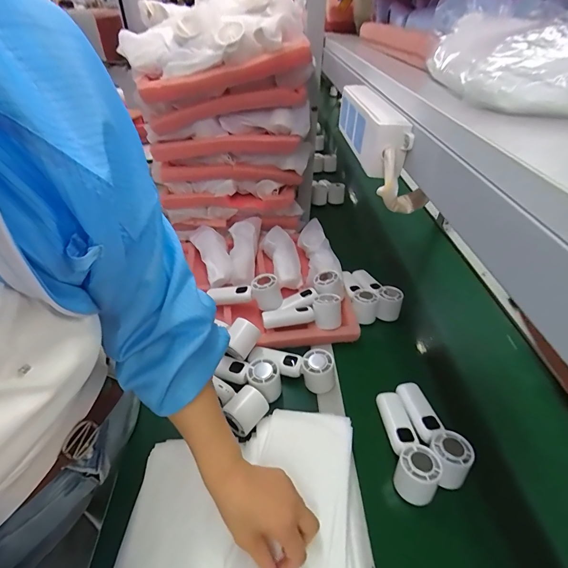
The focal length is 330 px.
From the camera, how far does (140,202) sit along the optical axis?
0.261 metres

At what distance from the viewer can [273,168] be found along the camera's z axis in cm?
76.8

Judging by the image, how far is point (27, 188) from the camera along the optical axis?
184 mm

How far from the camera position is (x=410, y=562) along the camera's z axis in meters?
0.458

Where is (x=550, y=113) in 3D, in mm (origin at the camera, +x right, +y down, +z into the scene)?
(192, -123, 240)

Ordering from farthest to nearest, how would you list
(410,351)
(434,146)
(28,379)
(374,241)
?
(374,241) → (410,351) → (434,146) → (28,379)

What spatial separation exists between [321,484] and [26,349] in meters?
0.388

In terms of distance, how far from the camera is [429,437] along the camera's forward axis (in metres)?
0.489

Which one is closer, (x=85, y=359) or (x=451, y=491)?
(x=85, y=359)

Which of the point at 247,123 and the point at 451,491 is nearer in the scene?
the point at 451,491

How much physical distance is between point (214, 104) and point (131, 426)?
601mm

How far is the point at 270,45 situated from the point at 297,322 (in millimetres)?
499

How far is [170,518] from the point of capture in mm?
434

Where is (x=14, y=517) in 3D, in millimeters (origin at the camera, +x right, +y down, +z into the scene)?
(-253, 219, 313)

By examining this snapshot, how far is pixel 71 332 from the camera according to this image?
0.260 metres

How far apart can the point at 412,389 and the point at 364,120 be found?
43.8 centimetres

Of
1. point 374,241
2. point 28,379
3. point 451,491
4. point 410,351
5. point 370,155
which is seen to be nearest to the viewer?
point 28,379

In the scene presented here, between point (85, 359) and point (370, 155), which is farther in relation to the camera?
point (370, 155)

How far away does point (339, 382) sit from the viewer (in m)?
0.596

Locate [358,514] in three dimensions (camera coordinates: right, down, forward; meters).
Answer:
(0.098, 0.302, 0.437)

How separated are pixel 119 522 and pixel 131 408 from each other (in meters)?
0.144

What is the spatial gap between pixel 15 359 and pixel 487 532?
0.570 meters

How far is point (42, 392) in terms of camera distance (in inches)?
9.47
